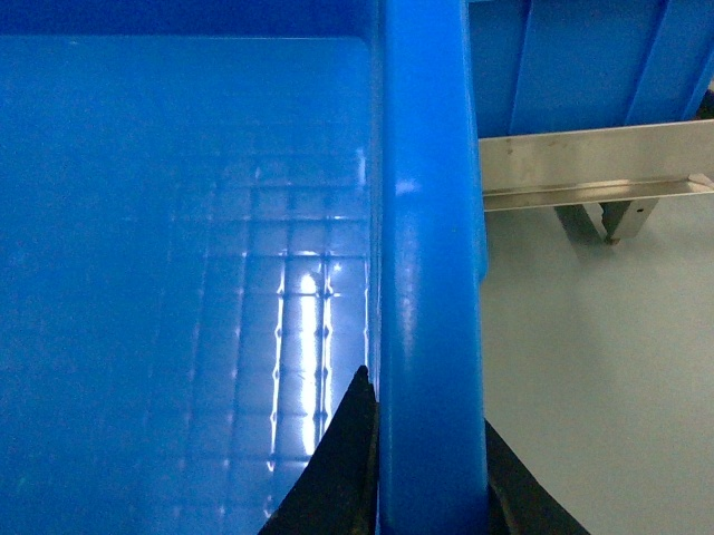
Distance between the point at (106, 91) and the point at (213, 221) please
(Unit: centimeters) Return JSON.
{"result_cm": 11.2}
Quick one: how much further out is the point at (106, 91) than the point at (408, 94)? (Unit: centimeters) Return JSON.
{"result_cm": 19.0}
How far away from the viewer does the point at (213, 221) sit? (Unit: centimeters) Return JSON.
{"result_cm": 24.9}
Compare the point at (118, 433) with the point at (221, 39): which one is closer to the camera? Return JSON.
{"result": "point at (118, 433)"}
